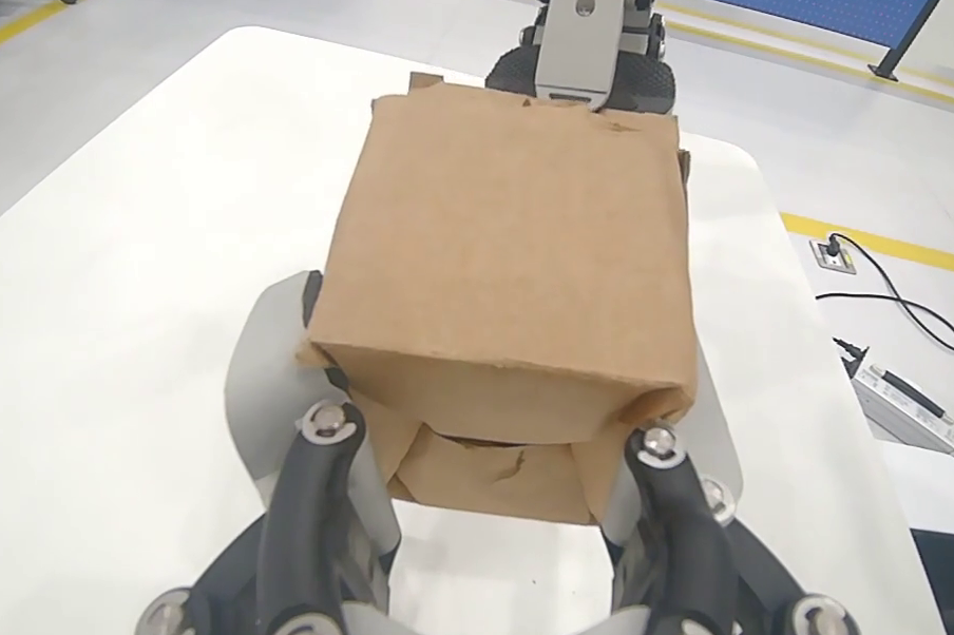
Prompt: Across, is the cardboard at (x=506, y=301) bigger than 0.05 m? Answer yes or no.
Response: yes

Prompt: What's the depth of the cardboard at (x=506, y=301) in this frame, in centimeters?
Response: 9.7 cm

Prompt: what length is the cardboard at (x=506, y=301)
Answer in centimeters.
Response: 10.5 cm

